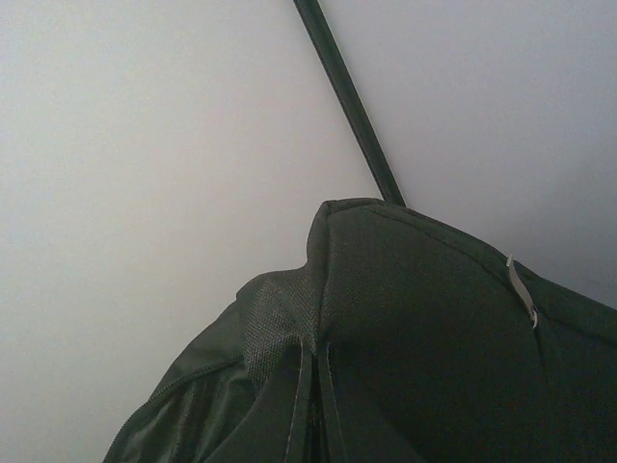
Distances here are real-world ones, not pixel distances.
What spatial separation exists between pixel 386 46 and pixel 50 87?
1.723ft

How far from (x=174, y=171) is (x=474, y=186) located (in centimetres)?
49.5

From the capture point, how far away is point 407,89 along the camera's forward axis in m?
0.557

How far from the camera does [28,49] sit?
1.861 feet

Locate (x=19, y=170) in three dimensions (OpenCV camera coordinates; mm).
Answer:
(-471, -103, 617)

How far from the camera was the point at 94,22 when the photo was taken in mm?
577

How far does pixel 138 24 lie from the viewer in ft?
1.942

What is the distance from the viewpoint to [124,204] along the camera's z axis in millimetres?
672

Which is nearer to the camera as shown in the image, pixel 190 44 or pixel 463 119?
pixel 463 119

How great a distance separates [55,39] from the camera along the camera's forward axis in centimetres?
57.2

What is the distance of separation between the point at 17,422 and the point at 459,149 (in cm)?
94.1

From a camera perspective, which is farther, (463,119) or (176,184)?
(176,184)

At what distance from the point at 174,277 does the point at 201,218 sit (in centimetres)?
13.0

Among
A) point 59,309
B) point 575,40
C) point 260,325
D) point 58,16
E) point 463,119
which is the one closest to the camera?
point 260,325

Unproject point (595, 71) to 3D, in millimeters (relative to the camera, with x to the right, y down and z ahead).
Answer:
(232, -128, 298)

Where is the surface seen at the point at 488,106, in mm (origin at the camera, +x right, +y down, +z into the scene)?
(210, -144, 429)

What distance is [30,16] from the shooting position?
21.85 inches

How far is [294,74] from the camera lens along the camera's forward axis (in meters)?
0.673

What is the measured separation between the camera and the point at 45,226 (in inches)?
25.67

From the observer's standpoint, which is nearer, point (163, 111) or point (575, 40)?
point (575, 40)

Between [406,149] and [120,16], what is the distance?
508 mm

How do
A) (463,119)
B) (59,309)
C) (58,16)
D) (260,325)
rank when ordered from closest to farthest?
(260,325) < (463,119) < (58,16) < (59,309)

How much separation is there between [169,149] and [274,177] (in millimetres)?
195
